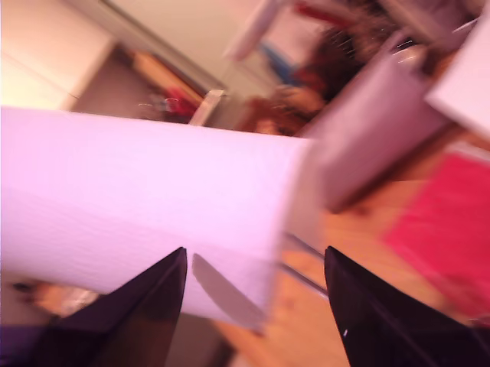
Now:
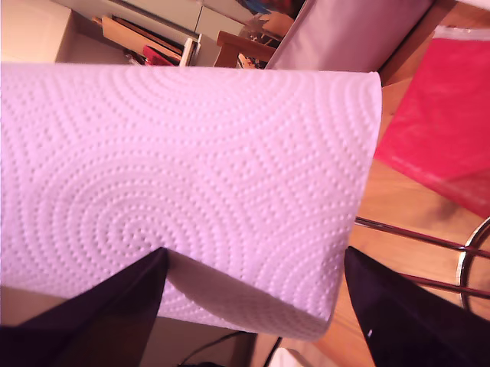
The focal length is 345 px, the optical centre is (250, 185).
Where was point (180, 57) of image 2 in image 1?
[203, 103]
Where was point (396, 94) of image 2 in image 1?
[410, 191]
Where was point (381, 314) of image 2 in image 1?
on the gripper
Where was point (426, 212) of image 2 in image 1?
hidden
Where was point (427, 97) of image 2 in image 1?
[438, 201]
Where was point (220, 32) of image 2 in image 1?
[255, 95]
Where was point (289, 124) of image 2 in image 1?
moved
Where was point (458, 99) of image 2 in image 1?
[467, 210]
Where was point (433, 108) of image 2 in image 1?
[443, 211]
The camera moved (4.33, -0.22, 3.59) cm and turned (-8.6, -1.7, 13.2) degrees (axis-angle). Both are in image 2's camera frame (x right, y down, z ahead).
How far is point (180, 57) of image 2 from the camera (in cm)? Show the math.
Same point in image 1: (203, 103)
Lens distortion: small
With the camera's turn undone = (203, 103) rotated by (8.6, 1.7, -13.2) degrees = (187, 59)
Parallax in x = 187 - 180 = 7 px, too small to triangulate
Depth ≈ 220.4 cm
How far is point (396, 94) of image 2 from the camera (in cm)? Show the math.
Same point in image 1: (410, 191)
Lens distortion: small
With the camera's turn undone = (410, 191) rotated by (8.6, 1.7, -13.2) degrees = (416, 100)
Parallax in x = 416 - 396 = 20 px
Pixels from centre = 416 - 250 = 166 px
Depth = (focal length × move right - pixels from centre × move ahead) / parallax = (345 × 4.33 - 166 × 3.59) / 20 = (1493.85 - 595.94) / 20 = 897.91 / 20 = 44.9 cm
